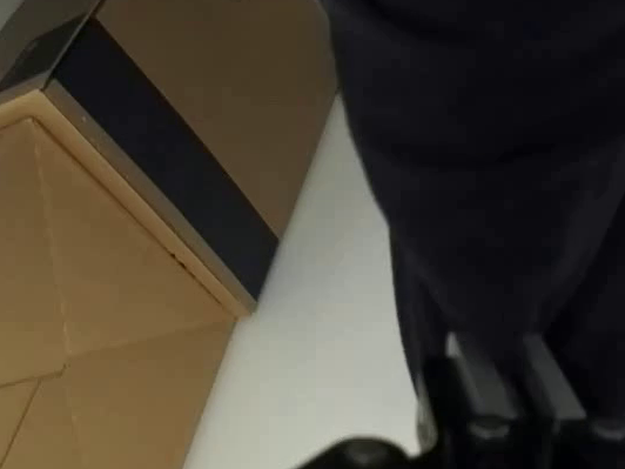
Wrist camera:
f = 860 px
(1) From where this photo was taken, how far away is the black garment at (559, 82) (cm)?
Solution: 13.6 centimeters.
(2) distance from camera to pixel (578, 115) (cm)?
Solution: 13.9 centimeters.
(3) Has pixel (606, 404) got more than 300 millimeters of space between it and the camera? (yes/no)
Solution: No.
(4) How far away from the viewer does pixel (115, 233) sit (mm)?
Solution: 1398 millimeters.
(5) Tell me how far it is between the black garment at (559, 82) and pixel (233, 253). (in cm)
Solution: 142.7 centimeters.
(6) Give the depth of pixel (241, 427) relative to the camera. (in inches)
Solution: 56.0 inches.
